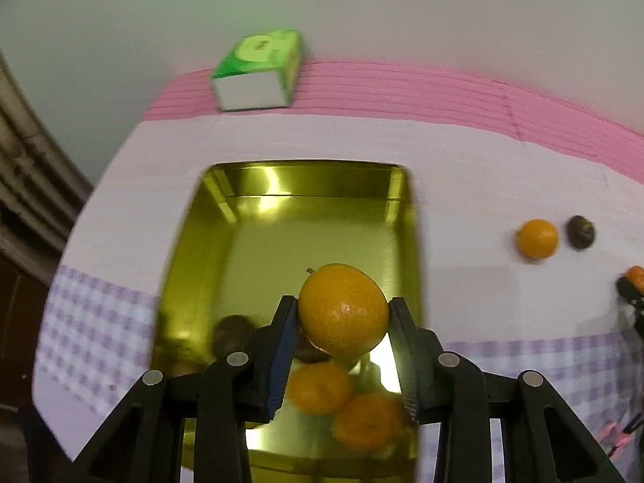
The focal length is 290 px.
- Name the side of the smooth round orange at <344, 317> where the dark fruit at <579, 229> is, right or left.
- Right
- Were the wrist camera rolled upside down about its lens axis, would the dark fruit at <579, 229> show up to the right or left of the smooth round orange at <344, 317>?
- Left
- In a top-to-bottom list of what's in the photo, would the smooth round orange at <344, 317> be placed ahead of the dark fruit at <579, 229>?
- No
